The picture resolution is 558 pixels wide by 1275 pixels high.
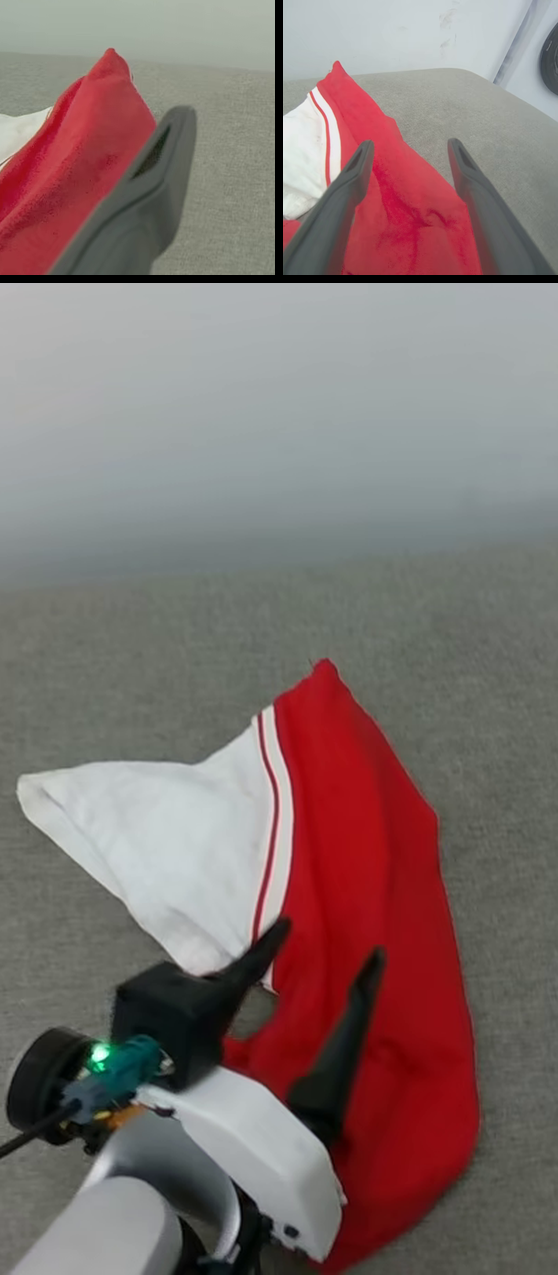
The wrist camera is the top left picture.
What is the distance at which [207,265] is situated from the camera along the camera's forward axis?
267mm

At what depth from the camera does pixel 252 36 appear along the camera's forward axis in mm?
629

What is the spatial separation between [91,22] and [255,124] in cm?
41.7

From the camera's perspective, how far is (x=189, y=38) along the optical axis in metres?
0.671

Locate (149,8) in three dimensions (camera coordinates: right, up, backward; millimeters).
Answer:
(16, 189, -667)

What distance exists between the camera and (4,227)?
0.245 metres

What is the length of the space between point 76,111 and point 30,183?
0.172ft

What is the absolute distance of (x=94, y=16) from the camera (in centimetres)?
70.8

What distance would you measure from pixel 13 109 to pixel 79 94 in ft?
0.451

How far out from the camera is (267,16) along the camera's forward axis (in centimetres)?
60.5

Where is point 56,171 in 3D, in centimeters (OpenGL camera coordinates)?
(-4.2, -1.8, -27.2)

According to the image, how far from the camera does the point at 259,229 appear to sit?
280mm

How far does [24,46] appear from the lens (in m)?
0.786

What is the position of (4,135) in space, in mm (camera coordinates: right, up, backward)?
(-85, 3, -338)

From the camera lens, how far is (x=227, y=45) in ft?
2.142
